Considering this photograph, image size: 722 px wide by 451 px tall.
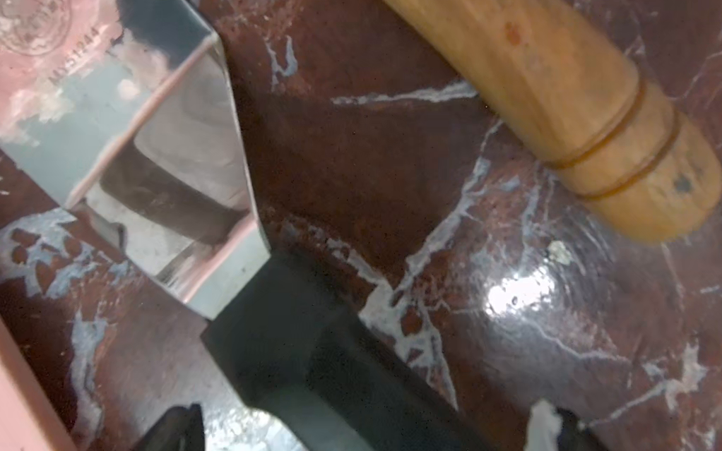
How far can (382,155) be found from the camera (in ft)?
0.420

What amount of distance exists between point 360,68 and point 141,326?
0.092 meters

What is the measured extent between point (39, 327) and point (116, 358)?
23mm

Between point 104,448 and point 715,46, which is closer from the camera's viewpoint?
point 715,46

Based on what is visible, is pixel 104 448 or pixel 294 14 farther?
pixel 104 448

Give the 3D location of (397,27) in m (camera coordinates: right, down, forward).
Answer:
(0.009, -0.048, 0.119)

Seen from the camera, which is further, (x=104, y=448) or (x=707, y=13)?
(x=104, y=448)

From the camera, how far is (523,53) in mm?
96

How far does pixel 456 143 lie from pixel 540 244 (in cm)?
3.5

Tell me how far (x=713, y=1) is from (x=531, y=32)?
6.1 cm

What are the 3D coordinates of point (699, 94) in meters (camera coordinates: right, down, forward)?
(0.090, -0.033, 0.122)

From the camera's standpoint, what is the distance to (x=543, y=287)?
13.6 centimetres

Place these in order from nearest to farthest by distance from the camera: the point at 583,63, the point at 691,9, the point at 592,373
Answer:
the point at 583,63 → the point at 691,9 → the point at 592,373

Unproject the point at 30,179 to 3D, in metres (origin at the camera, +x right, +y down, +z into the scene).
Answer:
(-0.091, -0.013, 0.132)

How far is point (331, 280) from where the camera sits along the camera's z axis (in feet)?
0.451

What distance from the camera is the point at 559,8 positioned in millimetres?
95

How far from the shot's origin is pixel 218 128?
121 millimetres

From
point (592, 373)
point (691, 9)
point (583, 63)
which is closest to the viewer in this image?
point (583, 63)

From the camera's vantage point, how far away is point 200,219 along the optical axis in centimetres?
12.4

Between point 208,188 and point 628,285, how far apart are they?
0.385 feet

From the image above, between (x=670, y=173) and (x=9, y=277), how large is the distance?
17.1 centimetres

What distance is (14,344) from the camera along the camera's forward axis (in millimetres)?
139

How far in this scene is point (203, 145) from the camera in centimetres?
12.3
